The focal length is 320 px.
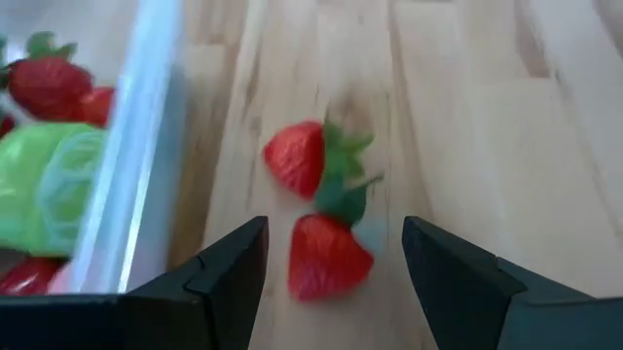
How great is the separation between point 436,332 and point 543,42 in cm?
19.6

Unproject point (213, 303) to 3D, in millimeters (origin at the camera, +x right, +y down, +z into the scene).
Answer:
(-19, 24, 61)

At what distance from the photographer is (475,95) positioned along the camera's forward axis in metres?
0.173

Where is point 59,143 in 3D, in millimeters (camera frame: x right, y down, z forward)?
(-89, -12, 109)

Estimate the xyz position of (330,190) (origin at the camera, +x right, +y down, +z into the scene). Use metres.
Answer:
(0.006, 0.004, 0.115)

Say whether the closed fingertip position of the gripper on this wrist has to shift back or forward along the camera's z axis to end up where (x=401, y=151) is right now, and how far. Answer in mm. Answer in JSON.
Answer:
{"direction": "forward", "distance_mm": 48}

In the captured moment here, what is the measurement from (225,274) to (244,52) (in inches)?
6.22

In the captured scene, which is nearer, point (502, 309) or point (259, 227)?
point (502, 309)

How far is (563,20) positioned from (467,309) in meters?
0.223

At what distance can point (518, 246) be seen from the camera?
0.444 feet

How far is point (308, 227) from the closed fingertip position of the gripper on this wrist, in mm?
13

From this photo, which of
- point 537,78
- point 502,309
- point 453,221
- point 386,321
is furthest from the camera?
point 537,78

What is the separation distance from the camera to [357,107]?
16.9cm

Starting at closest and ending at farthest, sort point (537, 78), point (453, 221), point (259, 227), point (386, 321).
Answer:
point (259, 227)
point (386, 321)
point (453, 221)
point (537, 78)

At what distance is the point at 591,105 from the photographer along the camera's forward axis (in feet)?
0.550

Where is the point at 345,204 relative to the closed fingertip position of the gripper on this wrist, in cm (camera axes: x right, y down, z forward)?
(0.1, -1.0, 0.2)

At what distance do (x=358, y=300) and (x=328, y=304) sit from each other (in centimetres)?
1.2

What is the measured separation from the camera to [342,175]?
0.388 ft

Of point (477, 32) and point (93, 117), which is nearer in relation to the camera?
point (93, 117)

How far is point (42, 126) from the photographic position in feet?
0.372

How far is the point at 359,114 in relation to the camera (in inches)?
6.57

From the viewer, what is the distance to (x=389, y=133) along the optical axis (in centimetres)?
16.2

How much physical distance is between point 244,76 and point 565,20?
0.207 meters

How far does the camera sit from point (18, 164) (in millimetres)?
105

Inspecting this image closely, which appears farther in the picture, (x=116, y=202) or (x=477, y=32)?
(x=477, y=32)

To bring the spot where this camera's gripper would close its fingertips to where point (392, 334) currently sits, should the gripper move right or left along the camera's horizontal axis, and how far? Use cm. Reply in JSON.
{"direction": "right", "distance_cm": 1.9}
